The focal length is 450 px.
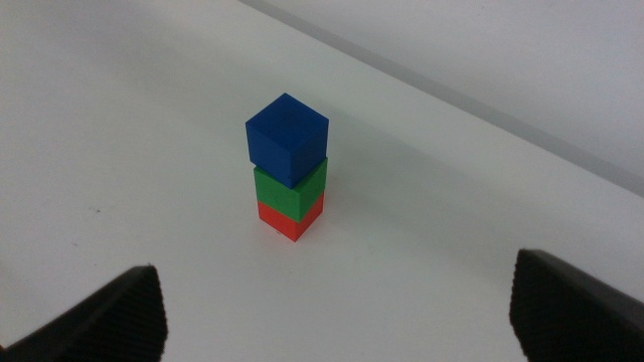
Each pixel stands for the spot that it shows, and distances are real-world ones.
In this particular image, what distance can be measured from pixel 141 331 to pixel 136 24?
2.175 ft

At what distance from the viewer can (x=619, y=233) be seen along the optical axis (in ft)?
1.656

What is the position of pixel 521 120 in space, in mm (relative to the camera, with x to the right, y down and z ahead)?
(293, -90, 648)

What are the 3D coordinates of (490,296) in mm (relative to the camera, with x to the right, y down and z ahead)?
(174, 112, 455)

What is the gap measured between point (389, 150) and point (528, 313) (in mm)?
455

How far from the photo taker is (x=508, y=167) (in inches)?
21.97

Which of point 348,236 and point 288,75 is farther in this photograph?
point 288,75

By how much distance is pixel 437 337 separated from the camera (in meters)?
0.428

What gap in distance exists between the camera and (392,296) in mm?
449

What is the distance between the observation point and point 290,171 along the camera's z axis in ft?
1.282

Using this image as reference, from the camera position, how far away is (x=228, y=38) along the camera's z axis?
664 millimetres

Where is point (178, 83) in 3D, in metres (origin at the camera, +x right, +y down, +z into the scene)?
(-0.181, -0.132, 0.604)

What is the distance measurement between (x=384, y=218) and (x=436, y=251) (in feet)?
0.211

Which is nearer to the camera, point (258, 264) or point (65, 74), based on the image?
point (258, 264)

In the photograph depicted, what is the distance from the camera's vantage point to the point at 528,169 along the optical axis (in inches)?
21.95

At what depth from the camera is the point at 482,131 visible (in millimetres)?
594

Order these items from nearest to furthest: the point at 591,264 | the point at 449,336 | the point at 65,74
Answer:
the point at 449,336 → the point at 591,264 → the point at 65,74

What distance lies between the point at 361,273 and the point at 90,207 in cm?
29.6

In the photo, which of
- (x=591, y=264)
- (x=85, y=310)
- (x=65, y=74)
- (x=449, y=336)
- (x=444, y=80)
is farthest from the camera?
(x=444, y=80)

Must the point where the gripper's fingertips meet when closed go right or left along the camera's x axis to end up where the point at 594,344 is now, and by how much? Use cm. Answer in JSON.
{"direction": "right", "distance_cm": 4.9}

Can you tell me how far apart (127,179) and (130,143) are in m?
0.054

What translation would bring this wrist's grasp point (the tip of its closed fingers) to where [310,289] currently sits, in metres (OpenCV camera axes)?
(-0.012, 0.072, 0.329)

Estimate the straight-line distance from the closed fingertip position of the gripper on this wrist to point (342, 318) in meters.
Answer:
0.329

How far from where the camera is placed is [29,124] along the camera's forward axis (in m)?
0.548

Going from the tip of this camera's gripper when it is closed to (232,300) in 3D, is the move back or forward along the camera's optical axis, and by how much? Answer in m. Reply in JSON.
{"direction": "forward", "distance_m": 0.318}

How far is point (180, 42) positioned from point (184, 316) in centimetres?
40.2
